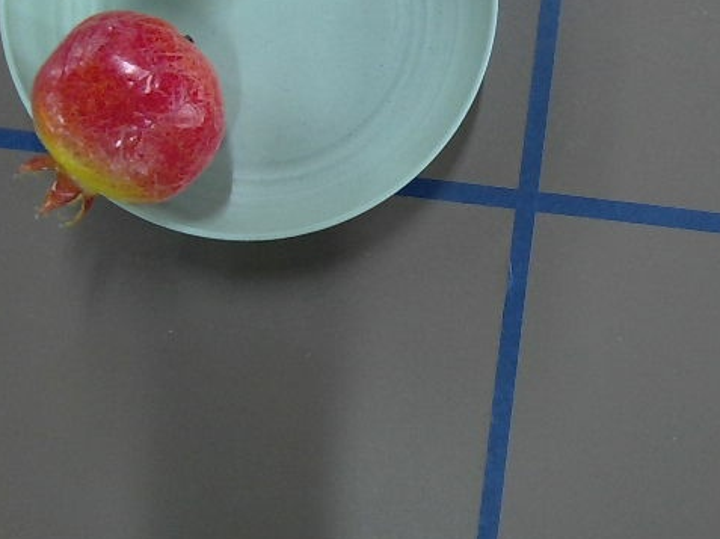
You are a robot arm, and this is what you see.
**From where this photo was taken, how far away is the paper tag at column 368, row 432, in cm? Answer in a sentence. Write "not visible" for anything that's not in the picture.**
not visible

**Along the viewing direction, how far away is the spot at column 267, row 162, in cm? Answer in a sentence.**
The camera is 34.7 centimeters from the spot at column 267, row 162.

**Please tell me the depth of the pomegranate at column 129, row 106 as seen from the camera. [cm] Tell me briefly. Write "not visible" for anything that's not in the picture.**
27.7 centimeters.

**how far away is the spot at column 477, row 266 from the camera in this shot
[cm] Tell me briefly.**
About 34.9 centimeters from the camera.

